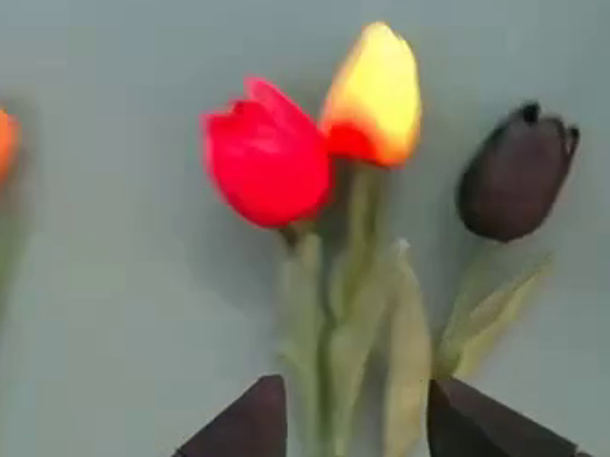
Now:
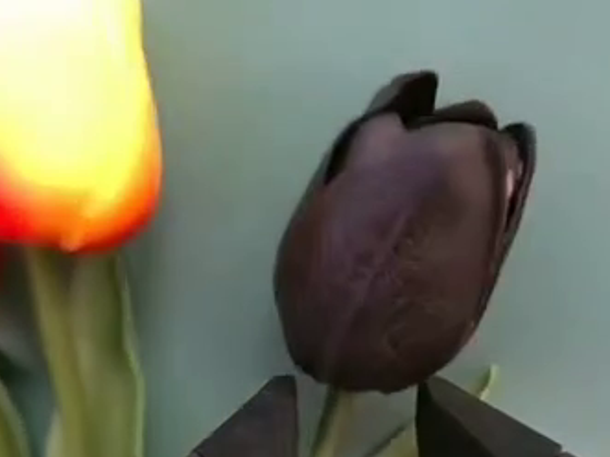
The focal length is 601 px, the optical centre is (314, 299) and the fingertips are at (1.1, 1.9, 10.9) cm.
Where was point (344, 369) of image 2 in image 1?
[486, 229]
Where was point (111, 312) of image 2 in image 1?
[374, 200]
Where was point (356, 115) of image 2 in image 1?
[507, 109]
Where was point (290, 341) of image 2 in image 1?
[462, 215]
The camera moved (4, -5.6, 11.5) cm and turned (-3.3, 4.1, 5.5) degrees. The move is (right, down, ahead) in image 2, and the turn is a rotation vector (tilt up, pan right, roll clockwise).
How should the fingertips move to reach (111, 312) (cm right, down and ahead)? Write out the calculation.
In image 1: (374, 200)
Lens distortion: small
Without the rotation = (374, 200) rotated by (3.3, -4.1, -5.5) degrees = (320, 161)
Parallax in x = 320 − 111 = 209 px
Pixels from centre = 320 − 314 = 6 px
Depth = (focal length × move right − pixels from centre × move ahead) / parallax = (601 × 4 − 6 × 11.5) / 209 = (2404 − 69) / 209 = 2335 / 209 = 11.2 cm
Right of the camera = (x − centre x) × depth / focal length = (111 − 314) × 11.2 / 601 = -3.8 cm
Down from the camera = (y − centre y) × depth / focal length = (312 − 299) × 11.2 / 601 = 0.2 cm
From the fingertips = (right, down, depth) − fingertips = (-3.8, 0.2, 11.2) − (1.1, 1.9, 10.9) = (-4.9, -1.7, 0.3) cm
Between the fingers? maybe
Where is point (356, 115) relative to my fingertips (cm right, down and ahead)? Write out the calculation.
In image 1: (507, 109)
Lens distortion: small
Without the rotation = (507, 109) rotated by (3.3, -4.1, -5.5) degrees = (443, 59)
Parallax in x = 443 − 356 = 87 px
Pixels from centre = 443 − 314 = 129 px
Depth = (focal length × move right − pixels from centre × move ahead) / parallax = (601 × 4 − 129 × 11.5) / 87 = (2404 − 1483.5) / 87 = 920.5 / 87 = 10.6 cm
Right of the camera = (x − centre x) × depth / focal length = (356 − 314) × 10.6 / 601 = 0.7 cm
Down from the camera = (y − centre y) × depth / focal length = (115 − 299) × 10.6 / 601 = -3.2 cm
From the fingertips = (right, down, depth) − fingertips = (0.7, -3.2, 10.6) − (1.1, 1.9, 10.9) = (-0.4, -5.1, -0.3) cm
Between the fingers? no
